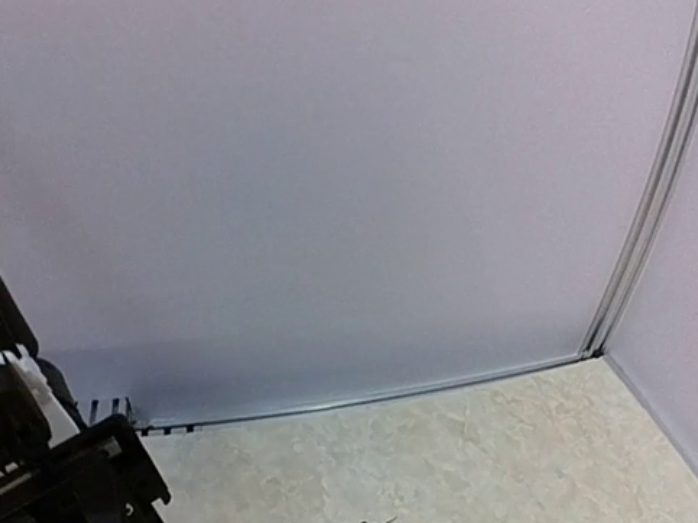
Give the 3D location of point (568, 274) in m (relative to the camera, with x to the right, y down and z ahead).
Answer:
(0.312, 0.016, 0.657)

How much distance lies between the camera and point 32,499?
165 millimetres

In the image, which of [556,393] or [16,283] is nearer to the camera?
[16,283]

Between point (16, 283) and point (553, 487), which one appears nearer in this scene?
point (16, 283)

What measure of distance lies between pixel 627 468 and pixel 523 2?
0.568 m

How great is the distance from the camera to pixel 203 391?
59.7 centimetres

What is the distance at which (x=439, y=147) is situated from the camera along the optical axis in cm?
50.2

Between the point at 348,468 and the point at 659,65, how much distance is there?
0.624 m

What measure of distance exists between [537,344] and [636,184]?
0.284 m

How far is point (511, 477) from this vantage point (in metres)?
0.522

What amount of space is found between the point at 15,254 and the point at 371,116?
15.45 inches

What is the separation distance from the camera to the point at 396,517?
1.554 ft

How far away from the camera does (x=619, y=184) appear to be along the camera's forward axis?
23.32 inches

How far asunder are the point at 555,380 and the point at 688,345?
205 millimetres

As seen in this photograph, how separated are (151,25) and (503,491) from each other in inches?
23.42

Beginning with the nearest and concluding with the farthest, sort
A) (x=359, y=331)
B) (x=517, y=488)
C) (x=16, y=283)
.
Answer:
(x=16, y=283)
(x=517, y=488)
(x=359, y=331)

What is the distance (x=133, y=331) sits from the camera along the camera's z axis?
524 millimetres

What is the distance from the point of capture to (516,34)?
0.449 meters

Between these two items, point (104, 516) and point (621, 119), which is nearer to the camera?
point (104, 516)

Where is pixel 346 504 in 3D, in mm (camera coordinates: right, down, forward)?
(-3, 260, 485)

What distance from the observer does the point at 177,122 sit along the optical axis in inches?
16.56

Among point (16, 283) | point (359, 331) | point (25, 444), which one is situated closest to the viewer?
point (25, 444)

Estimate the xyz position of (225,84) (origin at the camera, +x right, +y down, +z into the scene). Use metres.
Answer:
(-0.110, -0.158, 0.414)
